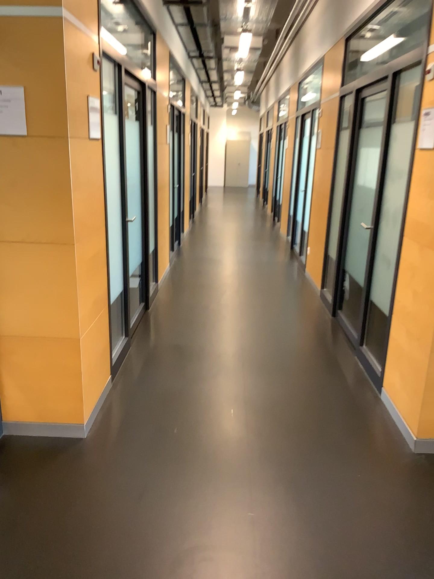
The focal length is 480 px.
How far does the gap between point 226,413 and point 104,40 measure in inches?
93.8

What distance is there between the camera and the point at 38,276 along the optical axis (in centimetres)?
241

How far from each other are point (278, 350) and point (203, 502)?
1806 millimetres

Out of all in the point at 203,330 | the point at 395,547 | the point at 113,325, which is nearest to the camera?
the point at 395,547

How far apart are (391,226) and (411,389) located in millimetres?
995

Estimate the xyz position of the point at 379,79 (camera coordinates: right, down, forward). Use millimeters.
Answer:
(1157, -1442, 3408)

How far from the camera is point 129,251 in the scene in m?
3.72

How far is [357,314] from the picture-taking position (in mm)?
3688

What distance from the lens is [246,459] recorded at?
2504mm

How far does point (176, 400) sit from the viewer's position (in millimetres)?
3068

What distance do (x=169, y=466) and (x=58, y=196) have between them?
1.43 meters

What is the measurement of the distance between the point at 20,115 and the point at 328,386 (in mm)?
2479

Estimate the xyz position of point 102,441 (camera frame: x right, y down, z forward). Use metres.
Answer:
(-0.62, 0.86, 2.62)

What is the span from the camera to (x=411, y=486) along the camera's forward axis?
2.35 meters

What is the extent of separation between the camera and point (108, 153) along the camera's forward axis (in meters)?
3.27

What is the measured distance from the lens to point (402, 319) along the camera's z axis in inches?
112

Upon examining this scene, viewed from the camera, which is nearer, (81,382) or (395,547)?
(395,547)

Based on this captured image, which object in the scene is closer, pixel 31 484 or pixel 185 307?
pixel 31 484

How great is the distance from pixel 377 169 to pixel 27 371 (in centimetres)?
249

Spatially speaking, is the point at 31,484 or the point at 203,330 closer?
the point at 31,484

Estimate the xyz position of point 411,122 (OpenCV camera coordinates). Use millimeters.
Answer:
(1159, -955, 2861)

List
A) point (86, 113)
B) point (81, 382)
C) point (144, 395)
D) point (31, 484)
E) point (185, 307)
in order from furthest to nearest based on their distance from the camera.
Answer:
point (185, 307) → point (144, 395) → point (81, 382) → point (86, 113) → point (31, 484)

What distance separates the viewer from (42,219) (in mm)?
2326
